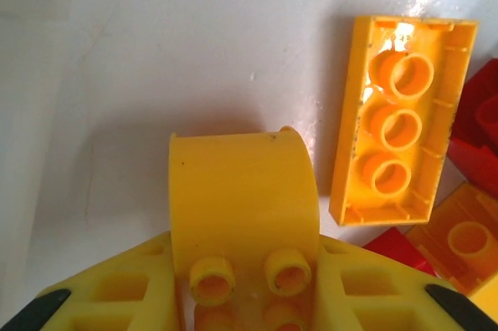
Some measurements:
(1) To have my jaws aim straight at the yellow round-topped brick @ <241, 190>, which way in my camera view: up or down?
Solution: Up.
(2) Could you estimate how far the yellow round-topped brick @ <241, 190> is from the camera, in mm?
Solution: Approximately 68 millimeters.
